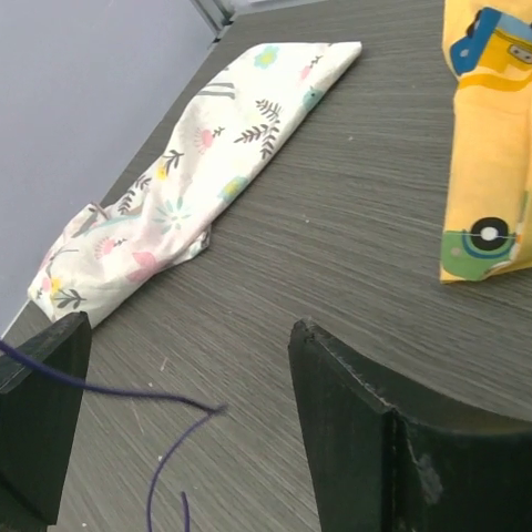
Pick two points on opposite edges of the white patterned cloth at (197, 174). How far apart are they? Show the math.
Actual size ≈ 32.8 cm
Edge pixels: (52, 320), (328, 43)
Size in pixels = √((328 - 52)² + (320 - 43)²) = 391 px
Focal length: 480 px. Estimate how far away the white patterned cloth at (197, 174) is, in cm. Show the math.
Distance = focal length × actual size / size in pixels = 480 × 32.8 / 391 = 40.3 cm
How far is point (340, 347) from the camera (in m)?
0.114
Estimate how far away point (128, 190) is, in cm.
52.0
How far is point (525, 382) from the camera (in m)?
0.206
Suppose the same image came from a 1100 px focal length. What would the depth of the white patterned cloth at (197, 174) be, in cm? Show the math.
Distance = focal length × actual size / size in pixels = 1100 × 32.8 / 391 = 92.3 cm
